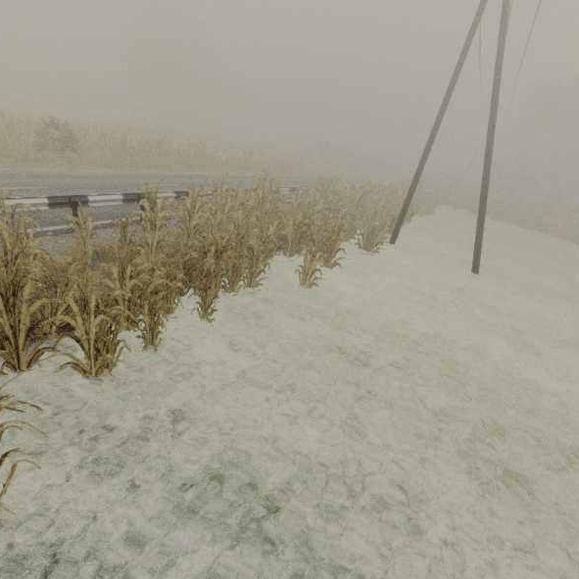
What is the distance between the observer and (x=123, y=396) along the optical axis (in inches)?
182

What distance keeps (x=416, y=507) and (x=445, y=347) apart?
482cm

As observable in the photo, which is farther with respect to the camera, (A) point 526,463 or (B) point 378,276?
(B) point 378,276

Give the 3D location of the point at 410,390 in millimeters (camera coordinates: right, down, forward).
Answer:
(2394, 2016, 6233)

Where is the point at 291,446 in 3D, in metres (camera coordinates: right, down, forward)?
(0.02, 2.28, 4.50)

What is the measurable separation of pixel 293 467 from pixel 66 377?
3663 mm

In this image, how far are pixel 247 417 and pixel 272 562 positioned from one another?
6.11 ft

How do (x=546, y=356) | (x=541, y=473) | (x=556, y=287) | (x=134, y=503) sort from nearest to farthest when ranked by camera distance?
1. (x=134, y=503)
2. (x=541, y=473)
3. (x=546, y=356)
4. (x=556, y=287)

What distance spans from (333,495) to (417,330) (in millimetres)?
5649

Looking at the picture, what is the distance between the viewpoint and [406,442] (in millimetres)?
5035

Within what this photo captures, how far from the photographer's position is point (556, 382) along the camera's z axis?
765 cm

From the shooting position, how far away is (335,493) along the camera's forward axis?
402 cm

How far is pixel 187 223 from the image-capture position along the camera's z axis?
7921 millimetres

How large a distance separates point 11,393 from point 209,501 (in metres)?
3.17

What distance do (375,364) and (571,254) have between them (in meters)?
29.0

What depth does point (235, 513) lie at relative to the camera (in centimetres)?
354

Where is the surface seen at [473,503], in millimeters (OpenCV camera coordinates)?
(2558, 2974, 4326)

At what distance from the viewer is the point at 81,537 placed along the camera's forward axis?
3038 mm

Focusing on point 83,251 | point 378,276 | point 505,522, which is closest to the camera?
point 505,522

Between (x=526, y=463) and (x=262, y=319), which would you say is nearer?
(x=526, y=463)

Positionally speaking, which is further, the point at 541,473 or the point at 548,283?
the point at 548,283
